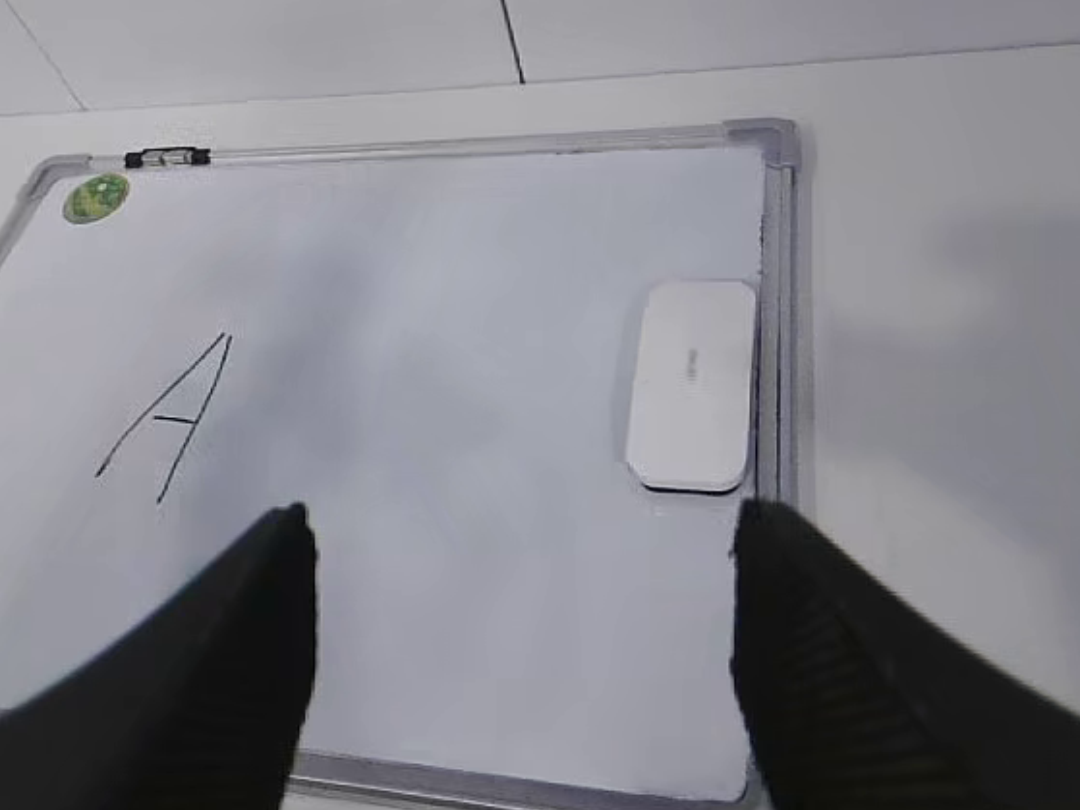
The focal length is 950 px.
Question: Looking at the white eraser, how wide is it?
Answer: 0.060 meters

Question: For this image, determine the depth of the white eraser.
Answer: 0.509 meters

